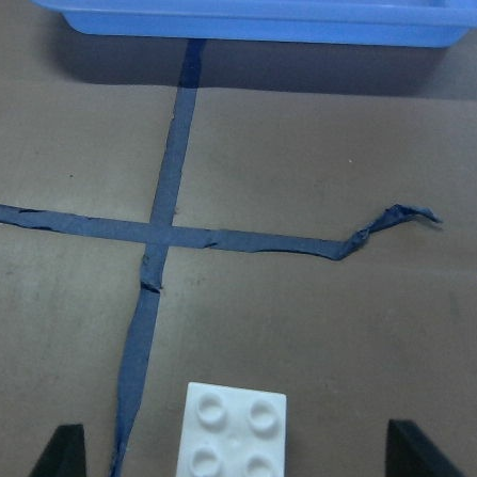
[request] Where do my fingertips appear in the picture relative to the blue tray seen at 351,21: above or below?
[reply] below
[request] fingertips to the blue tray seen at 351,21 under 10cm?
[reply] no
